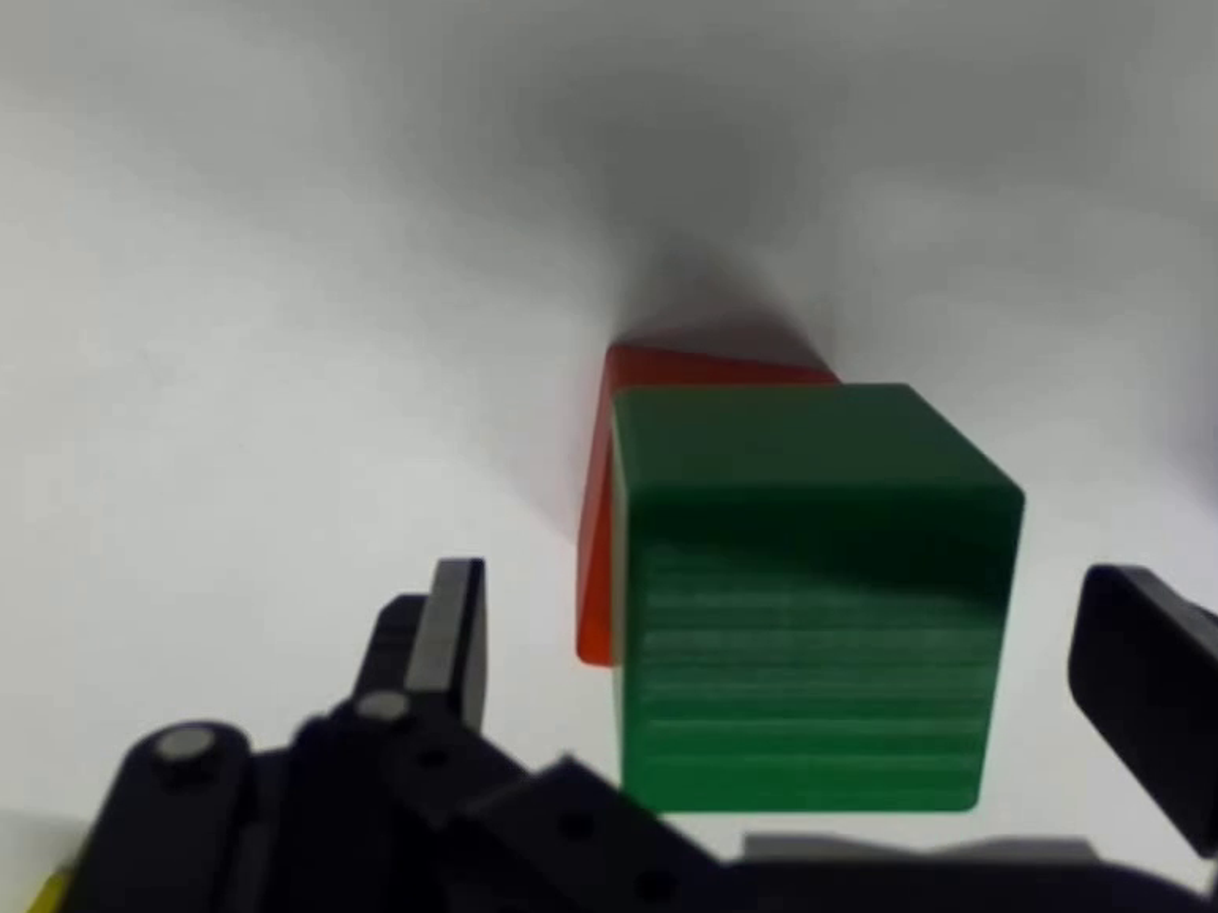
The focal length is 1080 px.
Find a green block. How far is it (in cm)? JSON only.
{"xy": [815, 511], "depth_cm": 13.4}
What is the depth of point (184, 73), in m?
0.21
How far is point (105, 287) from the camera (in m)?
0.23
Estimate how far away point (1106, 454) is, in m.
0.24
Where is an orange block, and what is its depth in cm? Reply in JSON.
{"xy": [647, 361], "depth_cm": 22.5}
